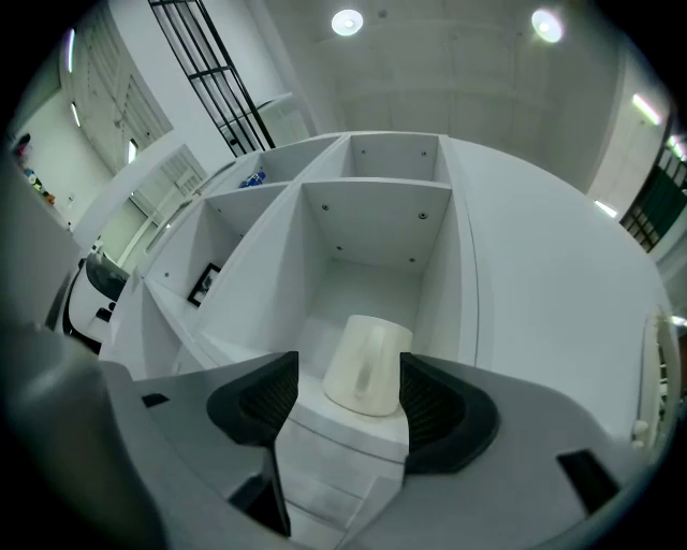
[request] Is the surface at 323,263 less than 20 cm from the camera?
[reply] Nope.
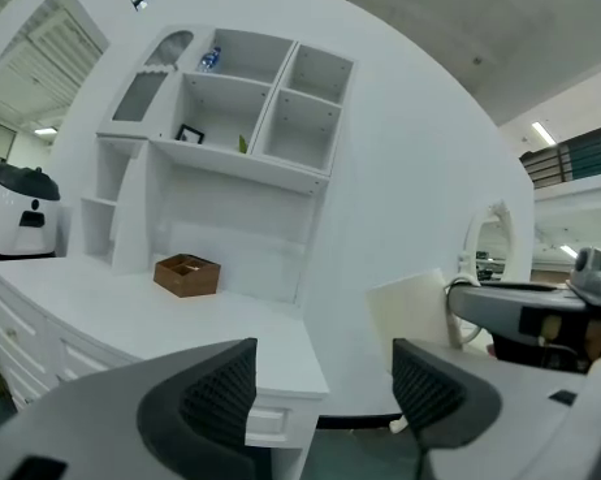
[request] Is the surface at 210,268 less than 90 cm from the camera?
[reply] Yep.
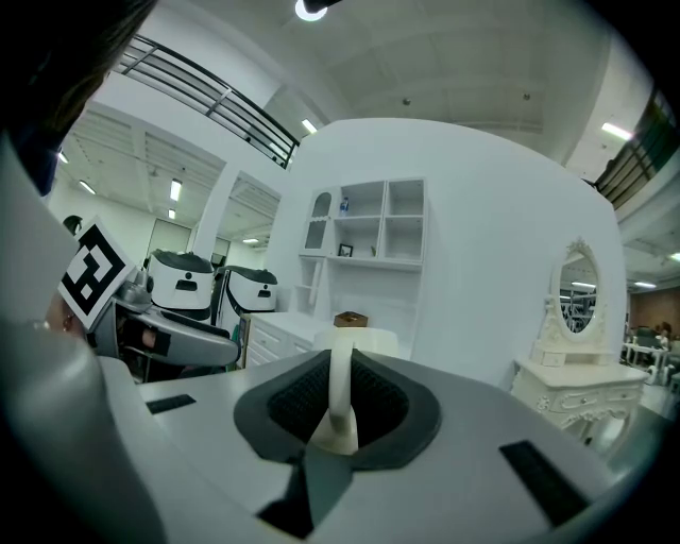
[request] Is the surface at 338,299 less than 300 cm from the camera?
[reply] Yep.
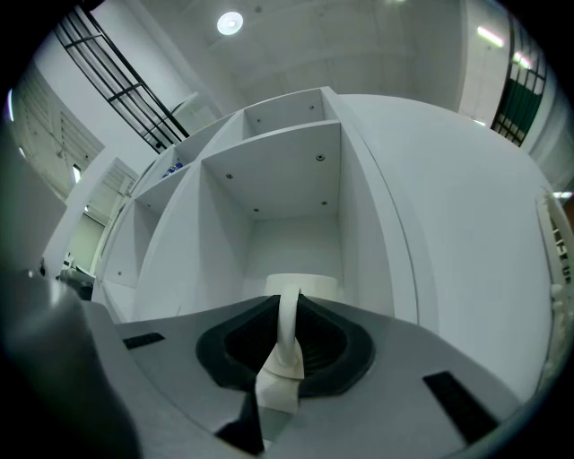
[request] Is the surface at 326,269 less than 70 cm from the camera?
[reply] Yep.
